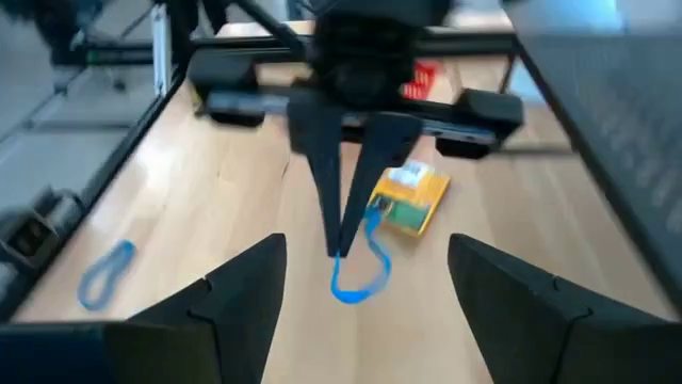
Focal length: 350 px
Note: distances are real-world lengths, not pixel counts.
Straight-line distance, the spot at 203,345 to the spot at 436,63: 63.8 cm.
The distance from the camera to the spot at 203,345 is 5.3 cm.
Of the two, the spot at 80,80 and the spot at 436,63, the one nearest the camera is the spot at 436,63.
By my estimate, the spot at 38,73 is 237.1 cm from the camera.
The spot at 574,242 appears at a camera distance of 34.9 cm.
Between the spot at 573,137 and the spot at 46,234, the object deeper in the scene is the spot at 46,234.
